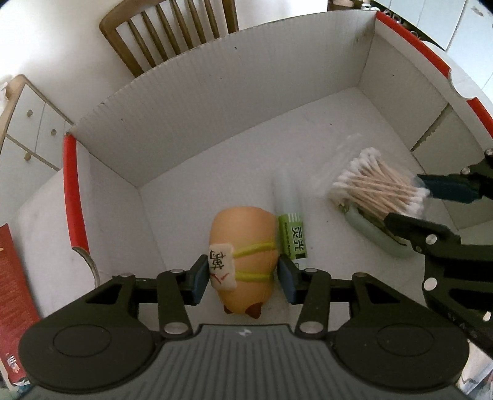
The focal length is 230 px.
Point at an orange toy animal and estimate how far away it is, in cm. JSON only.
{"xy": [243, 254], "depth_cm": 13.4}
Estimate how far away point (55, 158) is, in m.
0.575
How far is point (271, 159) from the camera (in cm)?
20.7
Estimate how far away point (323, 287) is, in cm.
8.5
